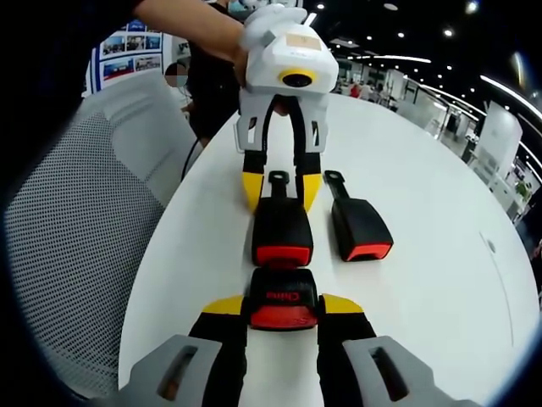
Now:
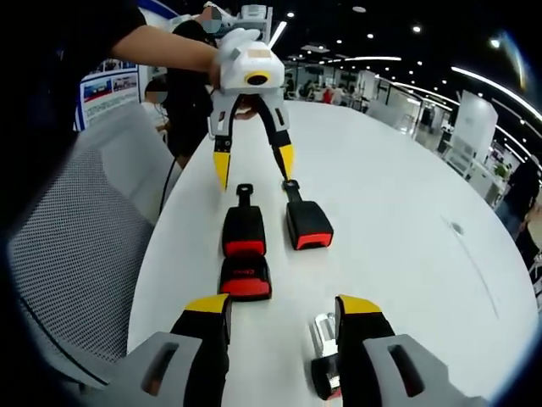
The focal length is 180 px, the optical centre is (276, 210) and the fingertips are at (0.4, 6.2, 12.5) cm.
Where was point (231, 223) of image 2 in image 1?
[265, 219]
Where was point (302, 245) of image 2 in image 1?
[354, 256]
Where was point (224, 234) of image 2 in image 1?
[256, 232]
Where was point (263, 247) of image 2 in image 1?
[309, 255]
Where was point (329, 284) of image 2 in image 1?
[382, 306]
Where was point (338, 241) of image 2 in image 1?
[393, 254]
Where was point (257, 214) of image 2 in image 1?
[300, 210]
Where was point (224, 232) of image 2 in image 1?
[256, 230]
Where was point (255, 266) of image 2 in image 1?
[299, 285]
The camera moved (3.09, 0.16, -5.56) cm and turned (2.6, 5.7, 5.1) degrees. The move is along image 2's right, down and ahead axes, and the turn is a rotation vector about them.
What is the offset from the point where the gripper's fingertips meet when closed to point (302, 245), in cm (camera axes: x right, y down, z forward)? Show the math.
In image 1: (354, 256)
Lens distortion: too large to triangulate
Depth ≈ 21.6 cm
Right of the camera = (x − centre x) × depth / focal length = (302 − 276) × 21.6 / 180 = 3.1 cm
Down from the camera = (y − centre y) × depth / focal length = (245 − 210) × 21.6 / 180 = 4.2 cm
From the fingertips = (right, down, depth) − fingertips = (3.1, 4.2, 21.6) − (0.4, 6.2, 12.5) = (2.7, -2.0, 9.1) cm
Between the fingers? no
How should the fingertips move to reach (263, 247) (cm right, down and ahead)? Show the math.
In image 1: (309, 255)
Lens distortion: small
With the camera's turn undone = (309, 255) rotated by (-2.6, -5.7, -5.1) degrees = (295, 261)
Parallax in x = 295 − 263 = 32 px
Pixels from centre = 295 − 276 = 19 px
Depth = (focal length × move right − pixels from centre × move ahead) / parallax = (180 × 3.09 − 19 × (-5.56)) / 32 = (556.2 − (-105.64)) / 32 = 661.84 / 32 = 20.7 cm
Right of the camera = (x − centre x) × depth / focal length = (263 − 276) × 20.7 / 180 = -1.5 cm
Down from the camera = (y − centre y) × depth / focal length = (247 − 210) × 20.7 / 180 = 4.3 cm
From the fingertips = (right, down, depth) − fingertips = (-1.5, 4.3, 20.7) − (0.4, 6.2, 12.5) = (-1.9, -1.9, 8.2) cm
Between the fingers? no
